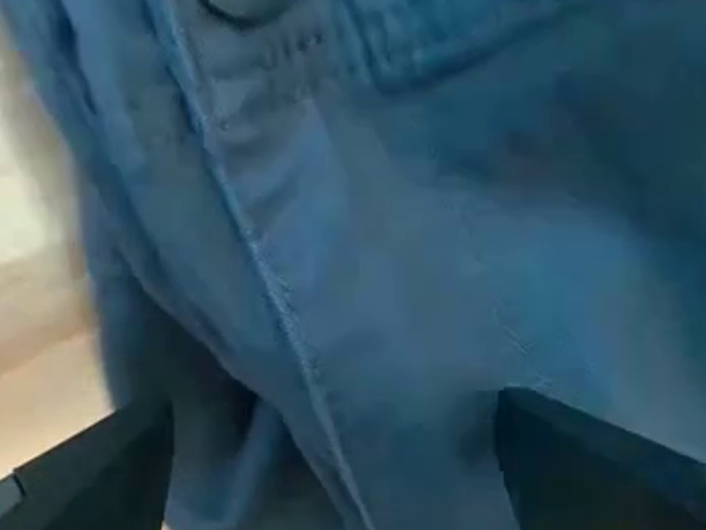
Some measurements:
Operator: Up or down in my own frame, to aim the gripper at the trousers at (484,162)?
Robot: up
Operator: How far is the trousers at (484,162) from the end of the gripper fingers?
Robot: around 5.6 centimetres
